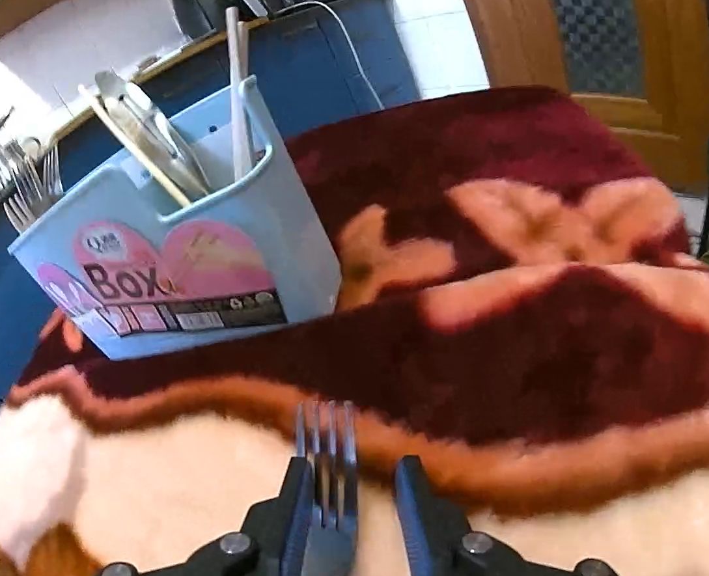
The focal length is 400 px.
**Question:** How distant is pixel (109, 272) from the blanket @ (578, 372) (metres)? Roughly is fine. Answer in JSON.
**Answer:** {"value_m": 0.22}

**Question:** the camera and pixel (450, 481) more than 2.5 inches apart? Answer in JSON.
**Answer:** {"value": true}

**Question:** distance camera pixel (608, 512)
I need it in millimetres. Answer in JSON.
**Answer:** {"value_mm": 82}

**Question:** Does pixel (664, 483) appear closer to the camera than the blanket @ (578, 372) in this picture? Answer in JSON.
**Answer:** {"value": true}

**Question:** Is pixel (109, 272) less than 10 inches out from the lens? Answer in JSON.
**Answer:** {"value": true}

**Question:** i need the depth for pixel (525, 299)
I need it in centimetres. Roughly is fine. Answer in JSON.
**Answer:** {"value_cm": 15}

